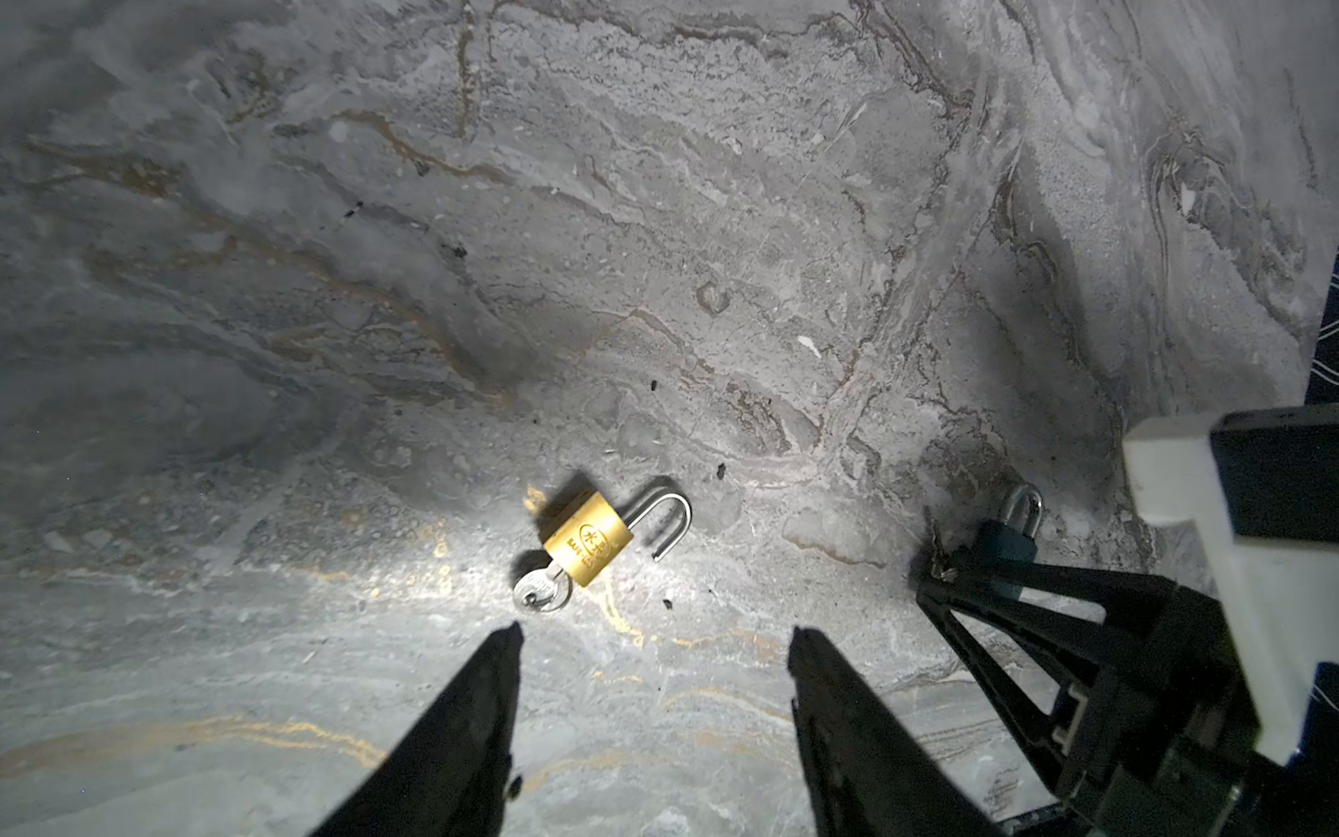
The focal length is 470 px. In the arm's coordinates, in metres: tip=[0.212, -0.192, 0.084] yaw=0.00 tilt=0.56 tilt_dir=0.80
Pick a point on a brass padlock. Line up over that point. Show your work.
Brass padlock: at (586, 541)
Spot straight below the gripper: (572, 543)
Error right in the image ~ 0.004 m
Error up in the image ~ 0.000 m
Image right, in the arm's axes = (cos(yaw), sin(yaw)) = (cos(0.00), sin(0.00)) = (1.000, 0.000)
Image up, in the arm's axes = (-sin(yaw), cos(yaw)) = (0.000, 1.000)
Move = error right * image right + error up * image up = 0.004 * (1.000, 0.000) + 0.000 * (0.000, 1.000) = (0.004, 0.000) m
Goal = tip + move = (0.212, -0.192) + (0.004, 0.000) = (0.216, -0.192) m
Distance to move = sqrt(0.004**2 + 0.000**2) = 0.004 m
Lined up already (within 0.02 m)? 0.004 < 0.02, so yes
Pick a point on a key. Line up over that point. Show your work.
Key: at (541, 589)
Spot straight below the gripper: (572, 543)
Error right in the image ~ -0.009 m
Error up in the image ~ -0.015 m
Image right, in the arm's axes = (cos(yaw), sin(yaw)) = (cos(0.00), sin(0.00)) = (1.000, 0.000)
Image up, in the arm's axes = (-sin(yaw), cos(yaw)) = (0.000, 1.000)
Move = error right * image right + error up * image up = -0.009 * (1.000, 0.000) + (-0.015) * (0.000, 1.000) = (-0.009, -0.015) m
Goal = tip + move = (0.212, -0.192) + (-0.009, -0.015) = (0.203, -0.207) m
Distance to move = sqrt((-0.009)**2 + (-0.015)**2) = 0.017 m
Lined up already (within 0.02 m)? 0.017 < 0.02, so yes
